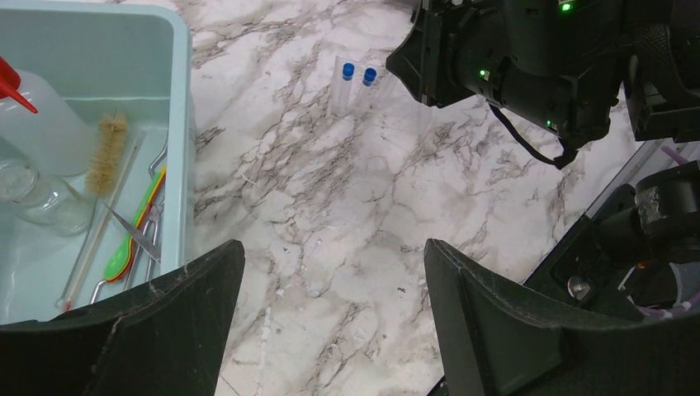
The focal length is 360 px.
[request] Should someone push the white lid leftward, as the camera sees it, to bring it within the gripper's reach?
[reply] no
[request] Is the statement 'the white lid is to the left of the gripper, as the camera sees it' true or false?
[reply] true
